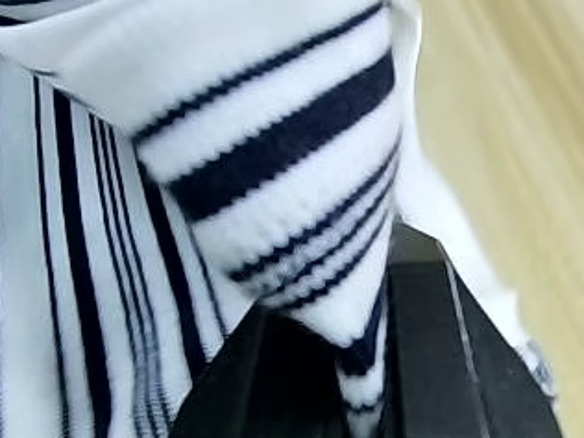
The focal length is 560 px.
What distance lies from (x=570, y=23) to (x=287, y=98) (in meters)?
0.309

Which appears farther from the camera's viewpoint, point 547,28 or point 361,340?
point 547,28

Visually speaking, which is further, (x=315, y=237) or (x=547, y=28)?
(x=547, y=28)

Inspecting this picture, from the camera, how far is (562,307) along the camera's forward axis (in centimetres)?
18.9

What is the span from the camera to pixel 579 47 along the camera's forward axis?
288 millimetres

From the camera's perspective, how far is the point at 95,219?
0.504 feet

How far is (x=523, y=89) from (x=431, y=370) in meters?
0.228

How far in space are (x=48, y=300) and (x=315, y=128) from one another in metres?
0.109

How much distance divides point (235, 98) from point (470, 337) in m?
0.036

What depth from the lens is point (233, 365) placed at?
66 mm

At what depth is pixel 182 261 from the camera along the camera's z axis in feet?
0.502

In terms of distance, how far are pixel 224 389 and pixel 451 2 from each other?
10.14 inches

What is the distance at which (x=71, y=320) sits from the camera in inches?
5.56

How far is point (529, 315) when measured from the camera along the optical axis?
18.4 centimetres

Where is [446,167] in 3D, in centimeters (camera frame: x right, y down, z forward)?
(5.8, -2.0, 20.6)

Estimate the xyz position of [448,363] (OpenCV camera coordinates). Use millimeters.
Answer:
(17, 15, 59)

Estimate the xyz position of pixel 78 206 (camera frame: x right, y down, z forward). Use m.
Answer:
(-0.054, -0.004, 0.154)

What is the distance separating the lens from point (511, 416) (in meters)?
0.055

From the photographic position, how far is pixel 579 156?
238mm

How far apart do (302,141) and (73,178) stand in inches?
4.65
